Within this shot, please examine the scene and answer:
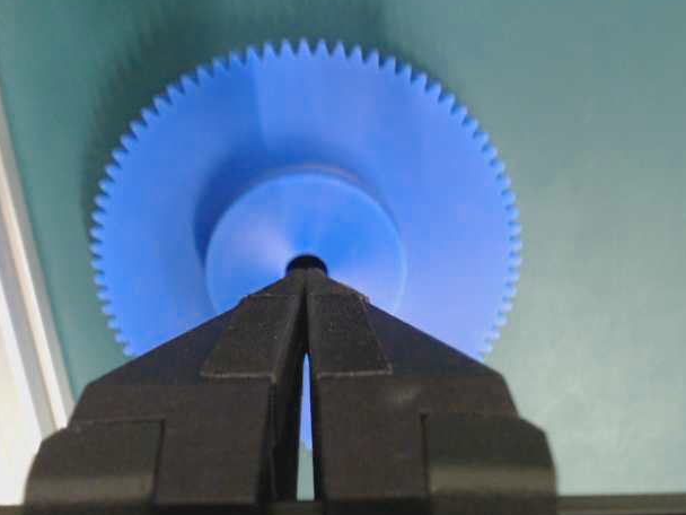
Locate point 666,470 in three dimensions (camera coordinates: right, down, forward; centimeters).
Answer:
(11.8, 7.8, 26.3)

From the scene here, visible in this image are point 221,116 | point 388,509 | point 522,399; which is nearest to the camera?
point 388,509

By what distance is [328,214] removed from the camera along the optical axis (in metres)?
0.207

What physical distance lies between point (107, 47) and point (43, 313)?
0.286 feet

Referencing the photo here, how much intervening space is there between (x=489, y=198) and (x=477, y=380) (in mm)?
128

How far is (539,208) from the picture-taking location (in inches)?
9.15

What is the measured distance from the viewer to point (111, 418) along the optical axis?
0.089 meters

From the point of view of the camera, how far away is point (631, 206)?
0.765 feet

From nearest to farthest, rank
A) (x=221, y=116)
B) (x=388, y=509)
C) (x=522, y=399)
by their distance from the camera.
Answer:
(x=388, y=509) → (x=221, y=116) → (x=522, y=399)

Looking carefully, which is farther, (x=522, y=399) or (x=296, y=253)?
(x=522, y=399)

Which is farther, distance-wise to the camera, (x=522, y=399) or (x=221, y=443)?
(x=522, y=399)

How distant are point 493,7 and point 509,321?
0.101 m

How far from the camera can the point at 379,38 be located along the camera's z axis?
0.704 feet

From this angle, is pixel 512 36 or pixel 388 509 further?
pixel 512 36

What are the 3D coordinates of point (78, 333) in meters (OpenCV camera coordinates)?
(-0.089, 0.026, 0.240)

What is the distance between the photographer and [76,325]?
0.239 meters

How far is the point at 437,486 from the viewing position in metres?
0.077

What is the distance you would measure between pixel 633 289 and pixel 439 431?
0.176m

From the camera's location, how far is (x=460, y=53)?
0.217 m

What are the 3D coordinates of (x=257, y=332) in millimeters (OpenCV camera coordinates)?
(-14, 12, 119)

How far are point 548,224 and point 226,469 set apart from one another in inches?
6.81

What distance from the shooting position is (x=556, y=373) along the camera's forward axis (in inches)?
9.86

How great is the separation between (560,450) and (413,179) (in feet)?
0.387
